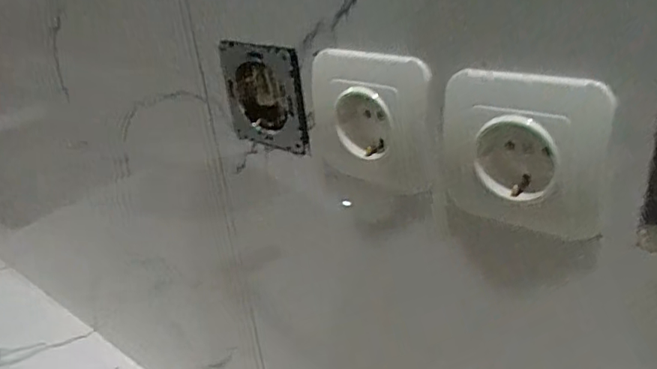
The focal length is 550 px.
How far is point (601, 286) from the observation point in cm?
27.4

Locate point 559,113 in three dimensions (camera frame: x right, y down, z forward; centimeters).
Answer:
(10.1, -3.1, 24.2)

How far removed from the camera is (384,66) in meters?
0.292

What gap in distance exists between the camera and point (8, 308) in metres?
0.997

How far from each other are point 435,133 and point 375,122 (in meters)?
0.048

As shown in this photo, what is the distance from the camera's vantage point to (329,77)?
32.1 cm

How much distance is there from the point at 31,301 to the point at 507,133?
39.66 inches

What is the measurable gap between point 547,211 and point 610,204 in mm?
27

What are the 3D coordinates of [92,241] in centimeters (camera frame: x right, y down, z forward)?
(-49.0, 11.9, 114.9)

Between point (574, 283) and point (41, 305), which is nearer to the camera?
point (574, 283)

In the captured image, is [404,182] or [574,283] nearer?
[574,283]

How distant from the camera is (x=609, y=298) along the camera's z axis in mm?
274

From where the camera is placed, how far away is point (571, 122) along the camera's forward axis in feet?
0.796

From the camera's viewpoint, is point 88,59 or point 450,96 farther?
point 88,59

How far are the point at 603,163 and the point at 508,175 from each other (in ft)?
0.170

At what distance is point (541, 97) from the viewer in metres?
0.241

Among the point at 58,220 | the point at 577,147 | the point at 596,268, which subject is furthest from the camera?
the point at 58,220

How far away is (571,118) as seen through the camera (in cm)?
24.2

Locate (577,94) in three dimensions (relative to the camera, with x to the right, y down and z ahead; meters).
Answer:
(0.106, -0.039, 0.236)

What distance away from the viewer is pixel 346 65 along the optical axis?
12.04 inches

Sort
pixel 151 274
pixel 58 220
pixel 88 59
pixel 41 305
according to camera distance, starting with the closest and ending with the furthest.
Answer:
pixel 151 274 < pixel 88 59 < pixel 41 305 < pixel 58 220

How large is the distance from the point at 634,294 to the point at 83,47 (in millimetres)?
800

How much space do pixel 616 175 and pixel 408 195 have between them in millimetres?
121
